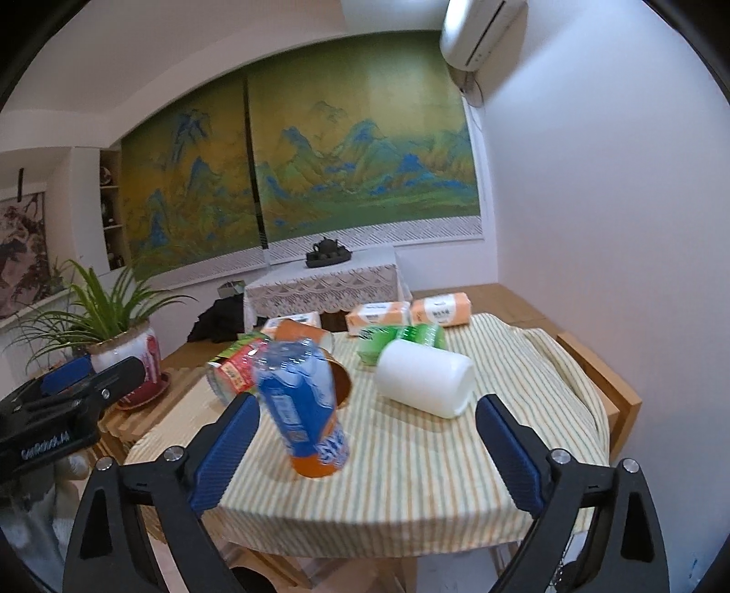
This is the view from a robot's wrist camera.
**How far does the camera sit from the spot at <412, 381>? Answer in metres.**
0.288m.

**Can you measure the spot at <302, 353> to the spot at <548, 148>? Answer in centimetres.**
127.5cm.

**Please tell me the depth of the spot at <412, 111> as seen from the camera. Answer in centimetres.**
147.0cm.

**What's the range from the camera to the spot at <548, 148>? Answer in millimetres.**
850mm.

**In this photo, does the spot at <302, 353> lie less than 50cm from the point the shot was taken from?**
Yes.

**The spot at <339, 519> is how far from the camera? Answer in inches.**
7.5in.

